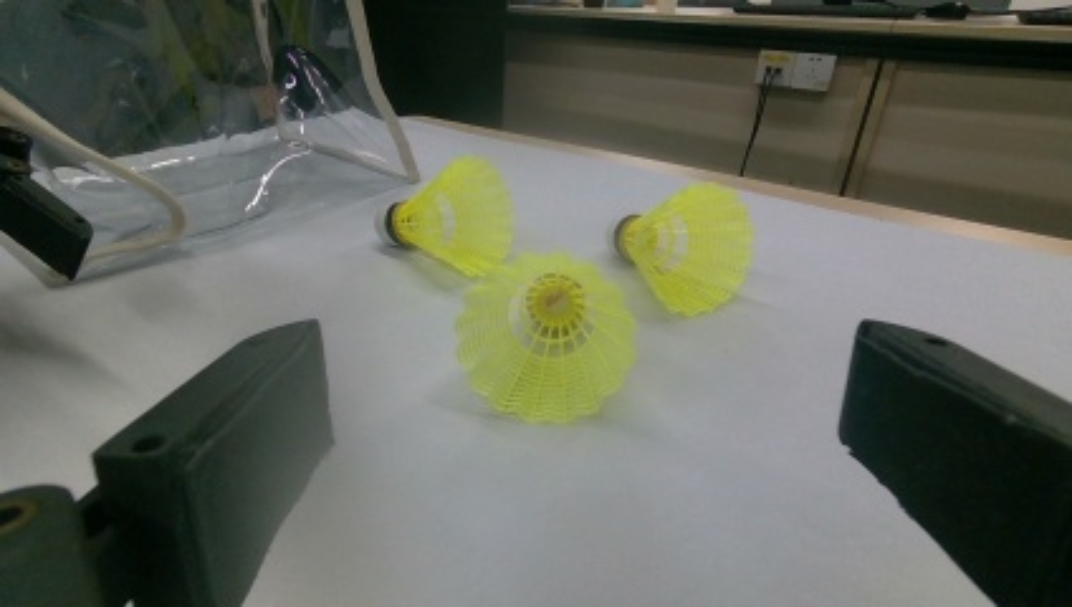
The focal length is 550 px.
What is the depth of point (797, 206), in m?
0.402
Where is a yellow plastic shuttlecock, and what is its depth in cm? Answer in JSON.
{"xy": [544, 327], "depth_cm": 24.4}
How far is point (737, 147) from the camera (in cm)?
149.0
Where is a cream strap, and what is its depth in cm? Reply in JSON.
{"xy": [41, 127], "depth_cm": 24.7}
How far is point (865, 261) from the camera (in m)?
0.324
